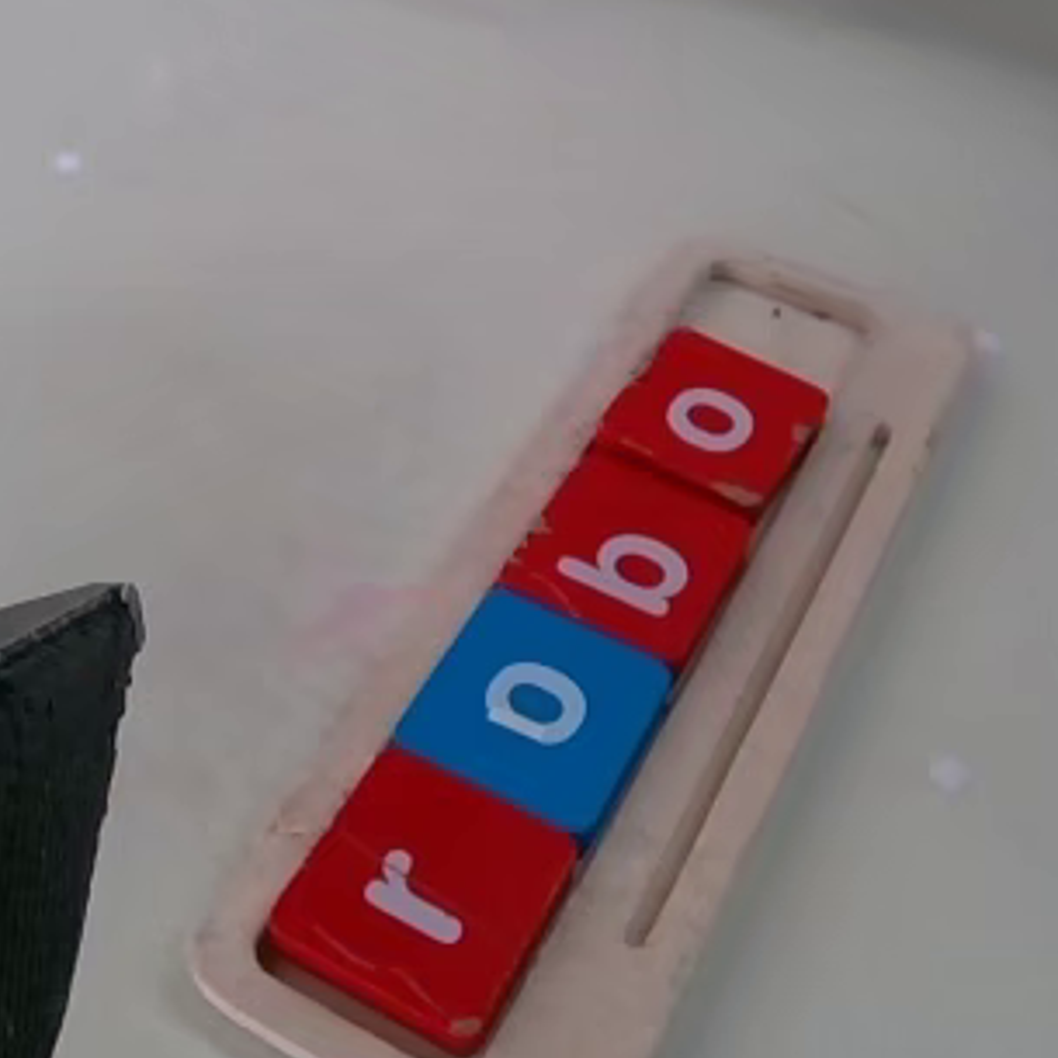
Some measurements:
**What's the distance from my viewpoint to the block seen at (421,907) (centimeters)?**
17.6cm

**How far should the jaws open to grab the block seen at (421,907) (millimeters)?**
31mm

